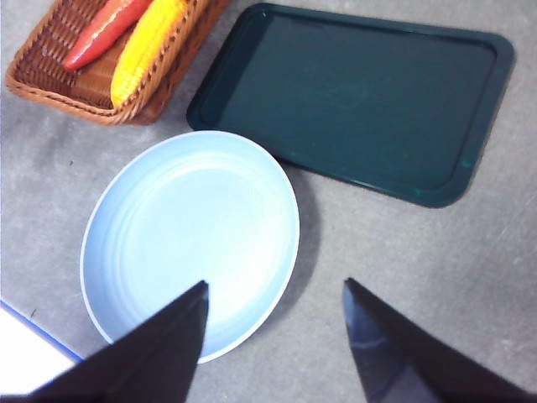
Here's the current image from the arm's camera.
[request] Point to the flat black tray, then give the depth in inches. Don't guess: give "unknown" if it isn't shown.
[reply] (352, 101), 13.1 inches
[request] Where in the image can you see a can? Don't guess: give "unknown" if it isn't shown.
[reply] unknown
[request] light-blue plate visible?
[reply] yes
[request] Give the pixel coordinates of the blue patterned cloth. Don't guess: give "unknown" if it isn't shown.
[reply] unknown
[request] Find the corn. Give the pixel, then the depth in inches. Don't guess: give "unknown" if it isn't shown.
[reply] (144, 49), 13.8 inches
